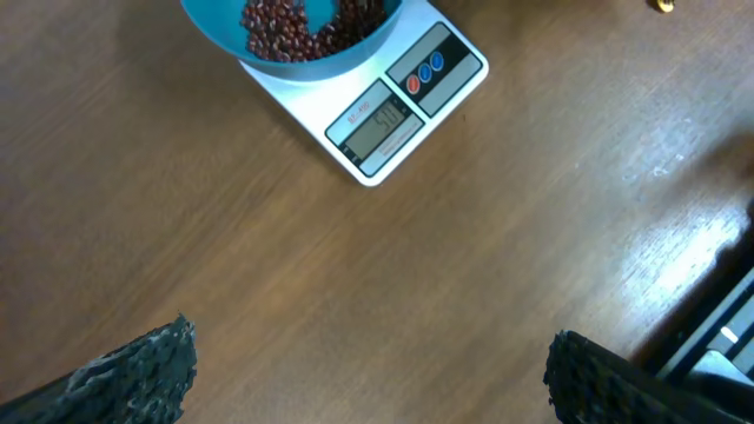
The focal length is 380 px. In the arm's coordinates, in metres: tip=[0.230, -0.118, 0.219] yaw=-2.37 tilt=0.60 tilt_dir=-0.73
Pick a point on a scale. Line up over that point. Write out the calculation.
Scale: at (370, 111)
Spot straight below the gripper: (389, 291)
Error right in the picture ≈ -0.016 m
Error up in the picture ≈ 0.151 m
Picture right, in the arm's axes = (cos(yaw), sin(yaw)) = (cos(-2.37), sin(-2.37)) = (-0.717, -0.697)
Picture up, in the arm's axes = (-sin(yaw), cos(yaw)) = (0.697, -0.717)
Move = error right · picture right + error up · picture up = -0.016 · (-0.717, -0.697) + 0.151 · (0.697, -0.717) = (0.117, -0.097) m
Target = tip + move = (0.230, -0.118) + (0.117, -0.097) = (0.347, -0.215) m
Length of the move = √(0.117² + (-0.097)²) = 0.152 m
Already lined up (within 0.02 m)? 0.152 ≥ 0.02, so no
